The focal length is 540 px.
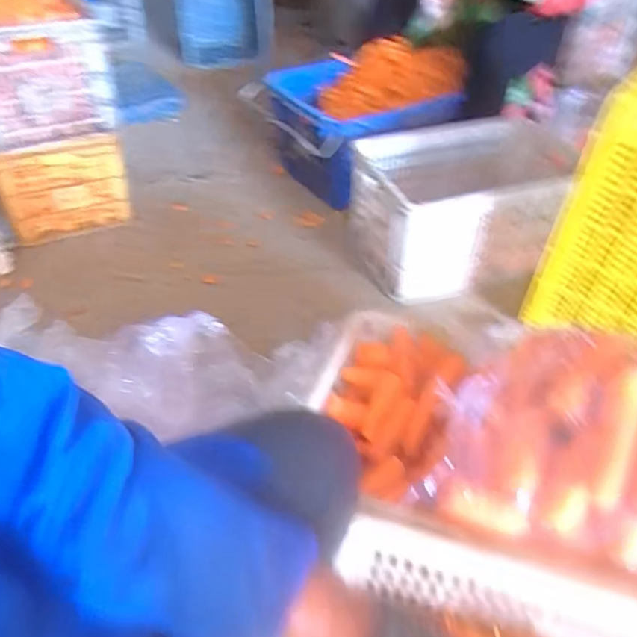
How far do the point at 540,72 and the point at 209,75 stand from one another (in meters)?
1.34

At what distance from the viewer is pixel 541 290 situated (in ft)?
4.09

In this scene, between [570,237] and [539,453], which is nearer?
[539,453]

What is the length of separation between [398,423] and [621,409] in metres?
0.35

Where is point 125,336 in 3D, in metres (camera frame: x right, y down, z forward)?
(-0.361, 0.038, 0.992)

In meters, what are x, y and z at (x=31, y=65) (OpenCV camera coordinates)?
(-0.688, -0.597, 1.317)

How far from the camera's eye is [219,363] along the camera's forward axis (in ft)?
3.33

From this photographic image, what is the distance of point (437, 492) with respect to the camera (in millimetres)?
606

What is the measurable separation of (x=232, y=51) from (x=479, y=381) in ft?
7.99

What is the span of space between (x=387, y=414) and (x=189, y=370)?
1.231ft

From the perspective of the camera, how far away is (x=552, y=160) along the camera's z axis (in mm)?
1474

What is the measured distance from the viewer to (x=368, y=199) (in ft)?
4.74

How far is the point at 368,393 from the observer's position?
89.3 centimetres

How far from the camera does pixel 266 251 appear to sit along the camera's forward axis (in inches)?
61.47

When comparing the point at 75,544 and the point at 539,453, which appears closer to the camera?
the point at 75,544

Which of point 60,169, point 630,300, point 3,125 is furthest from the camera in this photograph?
point 60,169

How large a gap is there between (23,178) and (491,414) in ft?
4.46

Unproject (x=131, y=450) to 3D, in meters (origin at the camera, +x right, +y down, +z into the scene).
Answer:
(-0.127, 0.091, 0.355)

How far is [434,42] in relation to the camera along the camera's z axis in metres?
1.81

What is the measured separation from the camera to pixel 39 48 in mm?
1314

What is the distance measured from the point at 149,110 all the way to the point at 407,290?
1.34 meters

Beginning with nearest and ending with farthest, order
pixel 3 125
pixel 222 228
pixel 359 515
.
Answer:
pixel 359 515
pixel 3 125
pixel 222 228

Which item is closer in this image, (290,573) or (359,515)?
(290,573)
